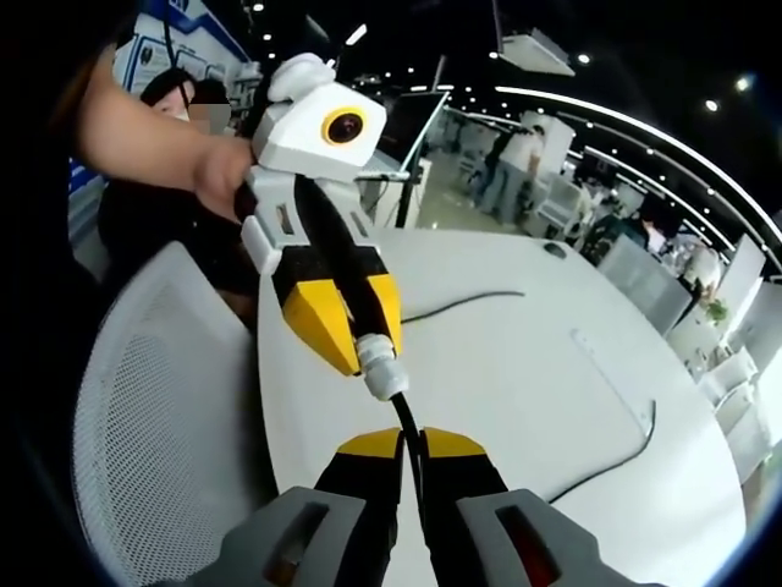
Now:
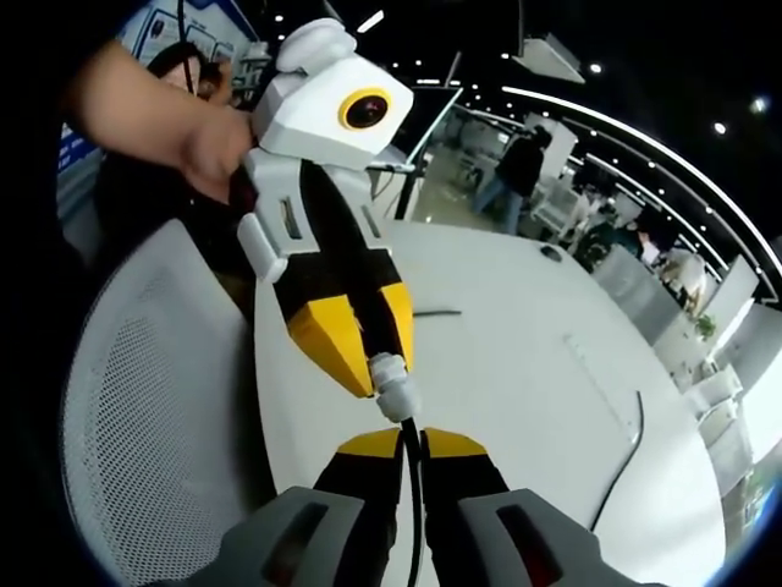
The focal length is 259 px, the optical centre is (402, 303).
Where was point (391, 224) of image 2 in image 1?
[391, 232]
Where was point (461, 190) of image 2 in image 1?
[463, 194]
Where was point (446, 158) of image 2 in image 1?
[446, 163]
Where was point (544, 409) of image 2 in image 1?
[552, 404]
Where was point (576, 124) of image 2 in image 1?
[571, 117]
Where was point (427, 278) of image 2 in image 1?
[427, 281]
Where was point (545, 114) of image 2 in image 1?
[540, 110]
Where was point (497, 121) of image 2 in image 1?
[494, 122]
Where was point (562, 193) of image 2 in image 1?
[563, 188]
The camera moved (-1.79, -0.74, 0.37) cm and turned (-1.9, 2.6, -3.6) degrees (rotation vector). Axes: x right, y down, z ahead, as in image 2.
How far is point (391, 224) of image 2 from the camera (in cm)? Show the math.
Same point in image 1: (391, 232)
Lens distortion: small
Without the rotation = (391, 232) rotated by (1.9, -2.6, 3.6) degrees = (384, 222)
Parallax in x = 384 - 391 = -7 px, too small to triangulate
Estimated depth ≈ 63.9 cm
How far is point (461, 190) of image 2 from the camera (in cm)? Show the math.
Same point in image 1: (463, 194)
Lens distortion: too large to triangulate
Estimated depth ≈ 397.2 cm
